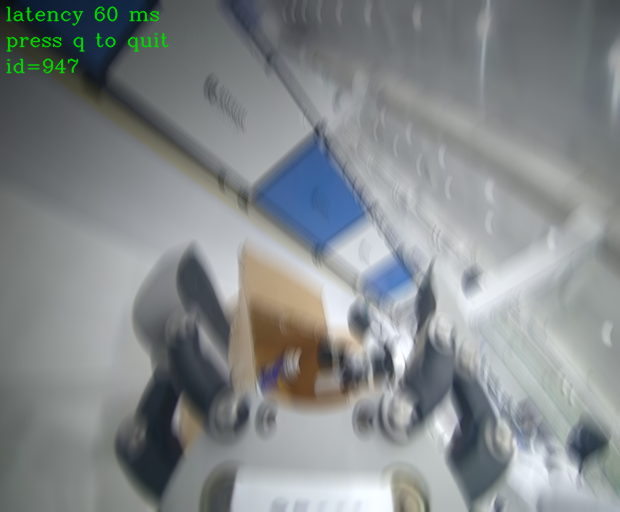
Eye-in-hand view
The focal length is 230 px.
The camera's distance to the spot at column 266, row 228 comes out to 9.1 feet.
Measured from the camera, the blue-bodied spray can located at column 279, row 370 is 1.6 feet away.
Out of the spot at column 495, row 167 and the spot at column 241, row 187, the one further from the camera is the spot at column 495, row 167.
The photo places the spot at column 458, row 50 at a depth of 21.8 feet.
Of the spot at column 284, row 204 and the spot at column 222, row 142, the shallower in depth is the spot at column 222, row 142.
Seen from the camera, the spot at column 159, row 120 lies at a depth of 6.1 feet.
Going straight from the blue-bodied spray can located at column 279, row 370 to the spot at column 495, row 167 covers 33.9 feet.
